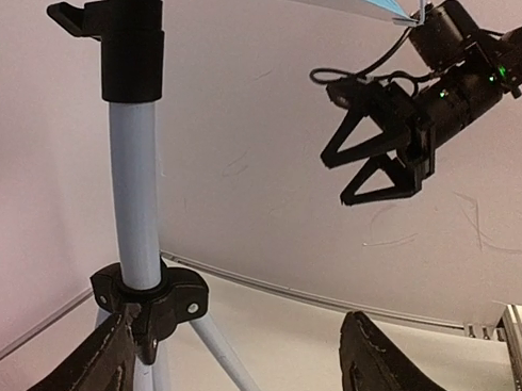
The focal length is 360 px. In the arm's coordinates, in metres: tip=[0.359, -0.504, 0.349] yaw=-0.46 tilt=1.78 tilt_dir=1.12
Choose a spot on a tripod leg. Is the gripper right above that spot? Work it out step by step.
Tripod leg: at (204, 326)
Where the gripper would land: below the picture
Error right in the picture: about -0.017 m
Error up in the picture: about 0.081 m
Picture right, in the arm's axes = (cos(yaw), sin(yaw)) = (cos(-0.46), sin(-0.46)) = (0.896, -0.444)
Picture up, in the arm's axes = (-sin(yaw), cos(yaw)) = (0.444, 0.896)
Move = error right * picture right + error up * picture up = -0.017 * (0.896, -0.444) + 0.081 * (0.444, 0.896) = (0.021, 0.080) m
New position = tip + move = (0.359, -0.504) + (0.021, 0.080) = (0.380, -0.424) m
Length of the move = sqrt(0.021^2 + 0.080^2) = 0.083 m
Lined up (within 0.02 m)? 0.083 >= 0.02, so no
